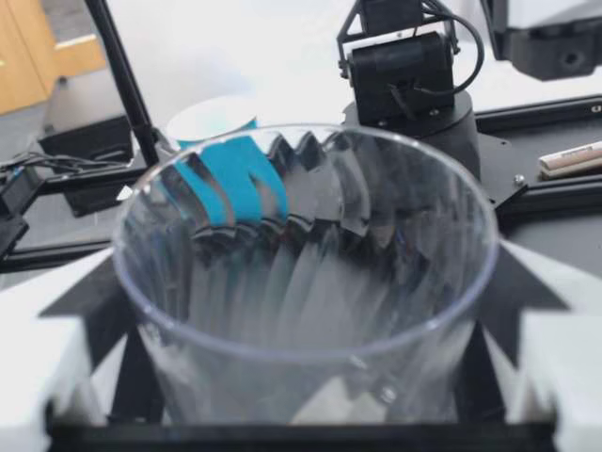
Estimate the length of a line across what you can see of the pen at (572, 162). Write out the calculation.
Real size ≈ 2.4 cm
Edges: (569, 150), (575, 173)
Apparent size = √((575 - 569)² + (173 - 150)²) = 24 px
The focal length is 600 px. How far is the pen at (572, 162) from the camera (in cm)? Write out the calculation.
Distance from the camera = focal length × real size / apparent size = 600 × 2.4 / 24 = 60.0 cm
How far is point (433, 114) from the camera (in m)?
0.55
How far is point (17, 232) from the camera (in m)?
0.68
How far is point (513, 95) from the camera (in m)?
0.74
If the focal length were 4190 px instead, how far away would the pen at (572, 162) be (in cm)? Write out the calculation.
Distance from the camera = focal length × real size / apparent size = 4190 × 2.4 / 24 = 419.0 cm
